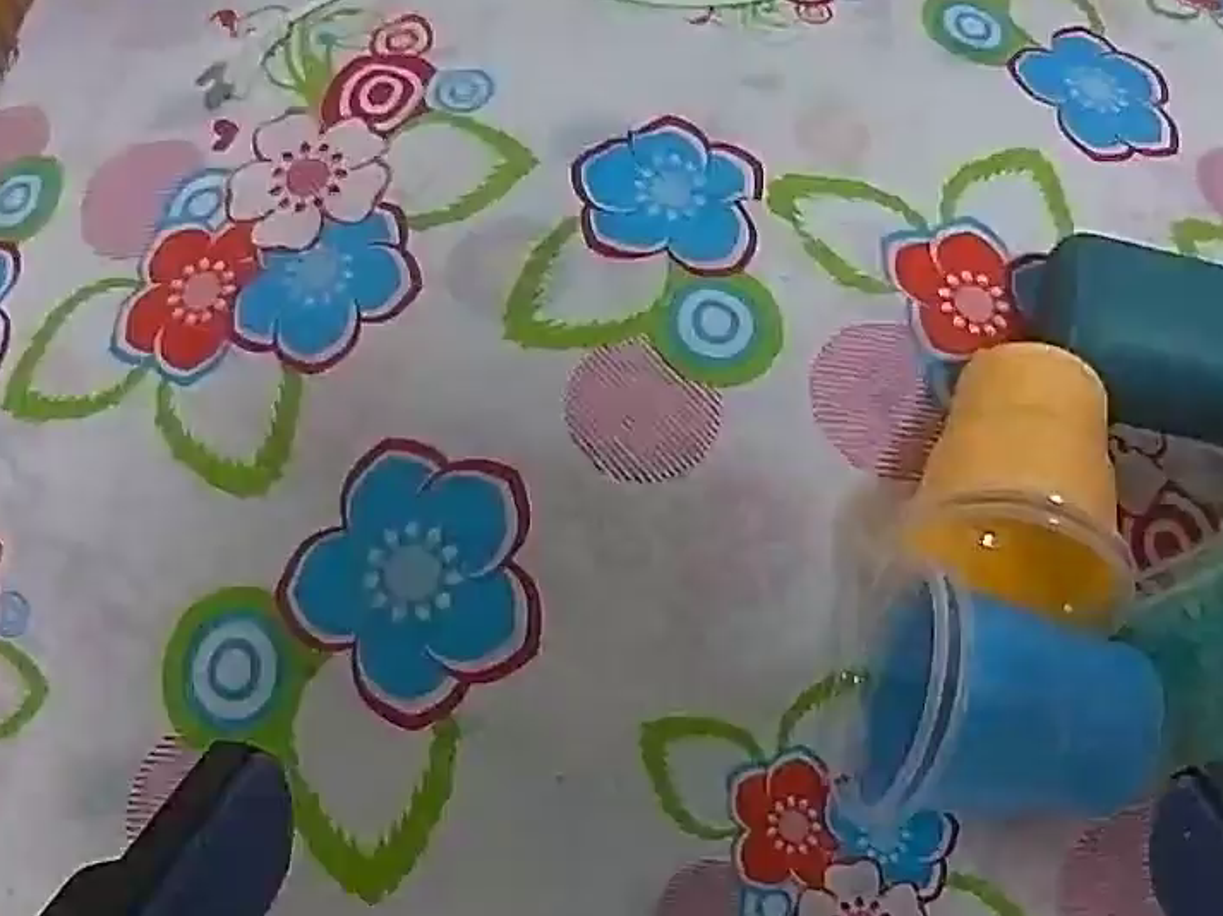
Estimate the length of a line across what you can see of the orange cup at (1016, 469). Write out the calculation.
Physical size: about 5.7 cm
Edges: (939, 439), (1116, 508)
Size in the image = sqrt((1116 - 939)^2 + (508 - 439)^2) = 190 px
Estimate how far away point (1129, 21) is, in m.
0.497
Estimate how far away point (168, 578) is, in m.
0.318
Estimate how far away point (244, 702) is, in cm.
30.3
